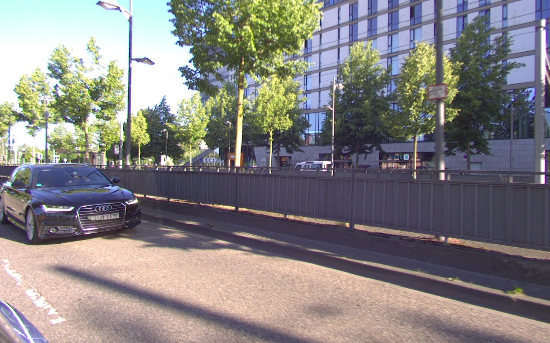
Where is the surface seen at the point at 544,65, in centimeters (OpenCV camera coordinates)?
(1049, -400, 1251)

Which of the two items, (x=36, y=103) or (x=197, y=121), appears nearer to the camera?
(x=36, y=103)

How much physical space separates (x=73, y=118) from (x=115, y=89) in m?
2.44

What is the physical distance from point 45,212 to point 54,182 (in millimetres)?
2566

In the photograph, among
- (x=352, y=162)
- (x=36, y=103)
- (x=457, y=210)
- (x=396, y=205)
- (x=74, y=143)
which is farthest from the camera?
(x=74, y=143)

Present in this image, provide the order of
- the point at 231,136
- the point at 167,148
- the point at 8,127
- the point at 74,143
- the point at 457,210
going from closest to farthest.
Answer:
the point at 457,210, the point at 8,127, the point at 231,136, the point at 74,143, the point at 167,148

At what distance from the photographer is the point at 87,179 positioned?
8.73m

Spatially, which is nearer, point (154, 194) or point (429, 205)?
point (429, 205)

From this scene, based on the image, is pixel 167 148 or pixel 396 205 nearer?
pixel 396 205

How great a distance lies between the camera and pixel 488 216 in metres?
4.02

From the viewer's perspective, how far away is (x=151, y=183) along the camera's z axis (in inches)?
390

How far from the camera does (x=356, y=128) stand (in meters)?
28.9

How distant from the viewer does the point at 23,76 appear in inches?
830

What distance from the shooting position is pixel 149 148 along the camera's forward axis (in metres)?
62.0

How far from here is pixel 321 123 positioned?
34.0 metres

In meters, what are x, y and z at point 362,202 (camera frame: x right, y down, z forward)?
(1.37, 0.47, 5.18)

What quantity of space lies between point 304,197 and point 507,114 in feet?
83.4

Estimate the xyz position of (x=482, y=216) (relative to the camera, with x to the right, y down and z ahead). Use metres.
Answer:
(2.57, 0.54, 4.07)

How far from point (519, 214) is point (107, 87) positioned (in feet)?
49.7

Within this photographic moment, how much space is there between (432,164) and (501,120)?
15280 millimetres

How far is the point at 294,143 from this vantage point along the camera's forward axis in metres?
37.6

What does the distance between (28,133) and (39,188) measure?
18.0 m

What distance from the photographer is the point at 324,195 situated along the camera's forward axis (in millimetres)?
5707
